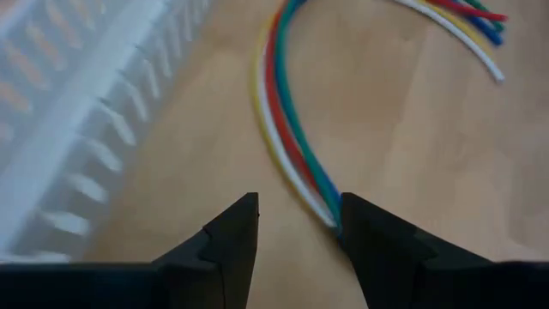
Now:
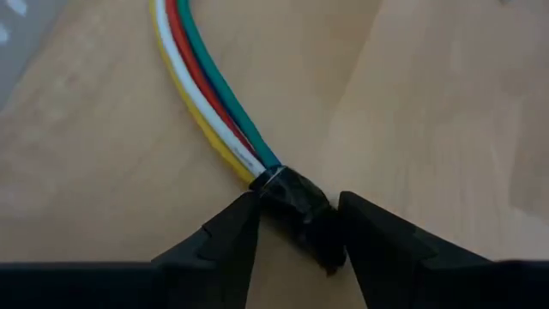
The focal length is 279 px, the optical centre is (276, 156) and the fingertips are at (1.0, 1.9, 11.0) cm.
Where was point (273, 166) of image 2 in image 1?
[336, 205]
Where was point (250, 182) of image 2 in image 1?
[330, 226]
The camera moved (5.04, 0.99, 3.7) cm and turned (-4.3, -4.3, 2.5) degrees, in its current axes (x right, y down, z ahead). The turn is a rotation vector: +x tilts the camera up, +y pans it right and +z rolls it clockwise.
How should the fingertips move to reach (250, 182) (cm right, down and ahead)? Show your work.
Same point in image 1: (330, 226)
Lens distortion: small
Without the rotation = (330, 226) rotated by (4.3, 4.3, -2.5) degrees = (354, 202)
Disparity in x = 354 - 250 = 104 px
Pixels from centre = 354 - 276 = 78 px
Depth = (focal length * move right - pixels from centre * move ahead) / disparity = (279 * 5.04 - 78 * 3.7) / 104 = (1406.16 - 288.6) / 104 = 1117.56 / 104 = 10.7 cm
Right of the camera = (x - centre x) * depth / focal length = (250 - 276) * 10.7 / 279 = -1.0 cm
Down from the camera = (y - centre y) * depth / focal length = (182 - 156) * 10.7 / 279 = 1.0 cm
Offset = (right, down, depth) - fingertips = (-1.0, 1.0, 10.7) - (1.0, 1.9, 11.0) = (-2.0, -0.9, -0.3) cm
Would the fingertips close on that exact spot? maybe
